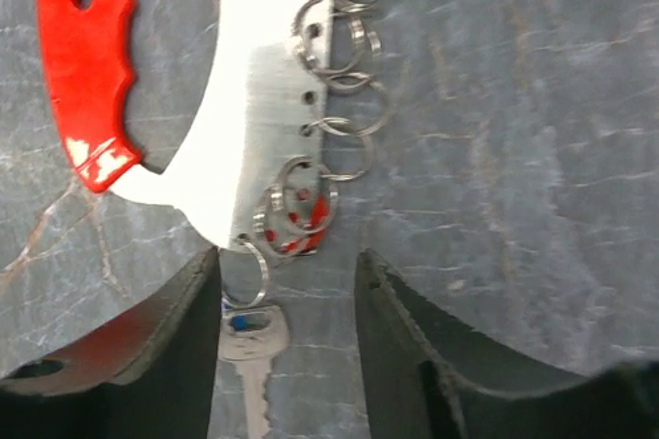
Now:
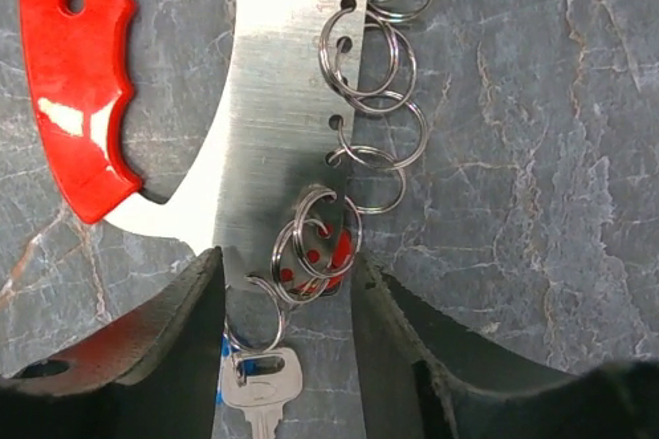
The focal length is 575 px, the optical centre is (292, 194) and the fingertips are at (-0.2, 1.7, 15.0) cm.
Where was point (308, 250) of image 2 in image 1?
[288, 213]
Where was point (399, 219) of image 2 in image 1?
[369, 185]
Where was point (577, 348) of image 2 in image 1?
[536, 303]
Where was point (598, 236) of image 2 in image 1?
[548, 199]
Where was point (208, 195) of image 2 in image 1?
[199, 167]
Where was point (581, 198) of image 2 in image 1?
[530, 164]
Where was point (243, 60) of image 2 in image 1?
[226, 45]
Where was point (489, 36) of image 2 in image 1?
[441, 22]
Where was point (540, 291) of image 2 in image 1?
[498, 250]
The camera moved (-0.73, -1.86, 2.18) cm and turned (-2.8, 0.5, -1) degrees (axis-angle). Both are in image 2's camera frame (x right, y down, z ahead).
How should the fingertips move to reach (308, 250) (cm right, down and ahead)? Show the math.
In image 1: (288, 213)
Lens distortion: small
With the camera's turn undone = (288, 213) rotated by (2.8, -0.5, 1) degrees = (283, 185)
Parallax in y = 185 - 250 = -65 px
Pixels from centre = 185 - 194 = -9 px
Depth = (focal length * move down - pixels from centre * move ahead) / parallax = (575 * (-1.86) - (-9) * 2.18) / (-65) = (-1069.5 - (-19.62)) / (-65) = -1049.88 / (-65) = 16.2 cm
Right of the camera = (x - centre x) * depth / focal length = (308 - 292) * 16.2 / 575 = 0.5 cm
Down from the camera = (y - centre y) * depth / focal length = (250 - 194) * 16.2 / 575 = 1.6 cm
From the fingertips = (right, down, depth) - fingertips = (0.5, 1.6, 16.2) - (-0.2, 1.7, 15.0) = (0.7, -0.1, 1.2) cm
Would the fingertips close on that exact spot? maybe
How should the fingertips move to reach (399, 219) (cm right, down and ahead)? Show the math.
In image 1: (369, 185)
Lens distortion: small
With the camera's turn undone = (369, 185) rotated by (2.8, -0.5, 1) degrees = (364, 158)
Parallax in y = 158 - 219 = -61 px
Pixels from centre = 158 - 194 = -36 px
Depth = (focal length * move down - pixels from centre * move ahead) / parallax = (575 * (-1.86) - (-36) * 2.18) / (-61) = (-1069.5 - (-78.48)) / (-61) = -991.02 / (-61) = 16.2 cm
Right of the camera = (x - centre x) * depth / focal length = (399 - 292) * 16.2 / 575 = 3.0 cm
Down from the camera = (y - centre y) * depth / focal length = (219 - 194) * 16.2 / 575 = 0.7 cm
From the fingertips = (right, down, depth) - fingertips = (3.0, 0.7, 16.2) - (-0.2, 1.7, 15.0) = (3.2, -1.0, 1.2) cm
Would the fingertips close on that exact spot? no
